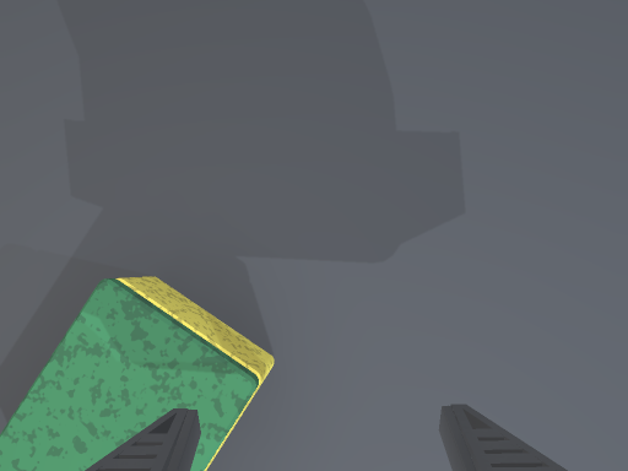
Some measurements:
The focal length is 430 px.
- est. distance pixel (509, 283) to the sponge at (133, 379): 128 mm.
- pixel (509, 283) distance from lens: 153 mm.
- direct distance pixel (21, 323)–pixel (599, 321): 212 mm.
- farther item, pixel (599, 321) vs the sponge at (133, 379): Pixel (599, 321).
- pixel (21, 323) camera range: 165 mm.
